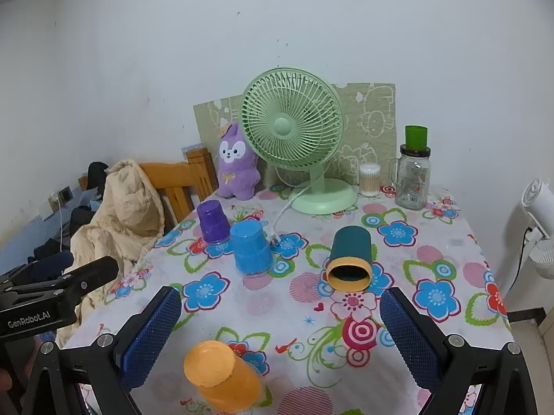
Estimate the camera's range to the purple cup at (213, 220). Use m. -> It's 0.48 m away.
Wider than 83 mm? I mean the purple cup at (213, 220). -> no
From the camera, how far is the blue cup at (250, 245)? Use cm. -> Approximately 37 cm.
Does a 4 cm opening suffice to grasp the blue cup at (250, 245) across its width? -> no
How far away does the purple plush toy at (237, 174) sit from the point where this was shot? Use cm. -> 64 cm.
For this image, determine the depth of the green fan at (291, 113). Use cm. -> About 41 cm.
